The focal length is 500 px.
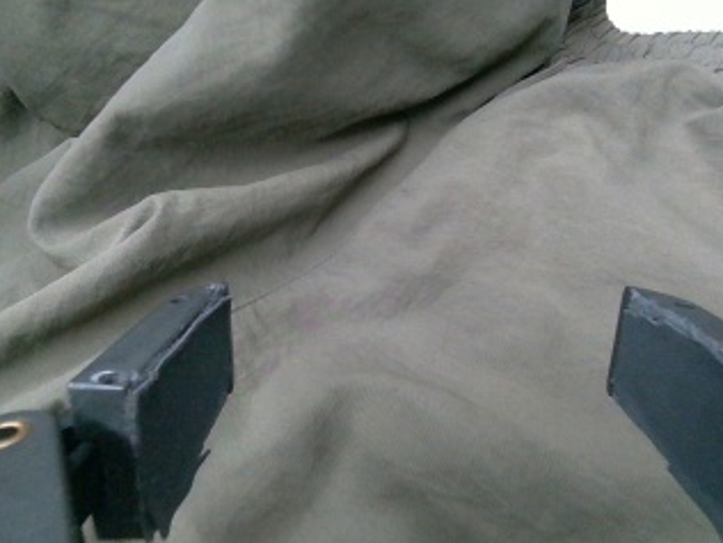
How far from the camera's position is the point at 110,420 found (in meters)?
0.065

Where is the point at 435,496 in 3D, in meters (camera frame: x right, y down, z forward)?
(0.019, 0.058, 0.129)

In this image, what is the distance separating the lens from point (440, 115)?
0.235m

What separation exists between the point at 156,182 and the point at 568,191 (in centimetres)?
17.8

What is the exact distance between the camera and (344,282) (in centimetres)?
17.9

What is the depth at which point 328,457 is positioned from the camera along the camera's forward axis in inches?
5.52

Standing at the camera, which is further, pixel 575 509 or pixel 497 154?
pixel 497 154

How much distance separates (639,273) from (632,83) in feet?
0.370

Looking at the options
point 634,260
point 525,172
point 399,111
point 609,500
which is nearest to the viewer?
point 609,500

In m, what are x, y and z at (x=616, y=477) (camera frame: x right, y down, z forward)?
(0.065, 0.052, 0.124)

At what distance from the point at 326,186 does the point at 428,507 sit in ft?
0.430

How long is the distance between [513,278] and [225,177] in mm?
140

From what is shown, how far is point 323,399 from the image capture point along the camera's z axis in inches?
5.96

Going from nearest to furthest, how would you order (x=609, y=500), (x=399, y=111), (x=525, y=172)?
(x=609, y=500), (x=525, y=172), (x=399, y=111)

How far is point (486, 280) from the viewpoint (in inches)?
6.65

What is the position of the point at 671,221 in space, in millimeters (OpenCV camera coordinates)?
(109, -18, 171)

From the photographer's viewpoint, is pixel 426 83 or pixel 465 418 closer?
pixel 465 418

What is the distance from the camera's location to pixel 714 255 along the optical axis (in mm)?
159

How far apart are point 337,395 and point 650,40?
237mm

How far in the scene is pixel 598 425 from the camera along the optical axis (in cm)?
13.3

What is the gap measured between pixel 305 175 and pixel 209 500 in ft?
0.419

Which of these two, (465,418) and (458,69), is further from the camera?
(458,69)

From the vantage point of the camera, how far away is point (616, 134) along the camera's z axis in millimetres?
204
